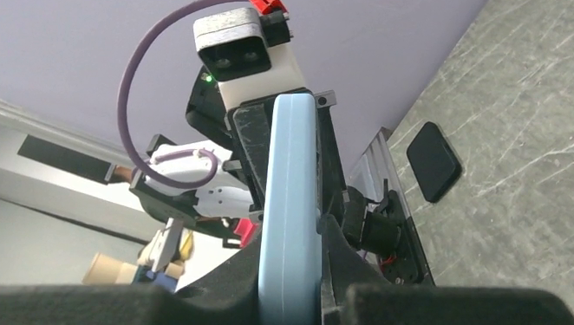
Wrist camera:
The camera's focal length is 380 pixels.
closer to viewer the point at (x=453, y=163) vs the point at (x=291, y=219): the point at (x=291, y=219)
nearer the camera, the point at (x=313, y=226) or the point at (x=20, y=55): the point at (x=313, y=226)
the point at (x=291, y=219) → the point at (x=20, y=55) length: 87 centimeters
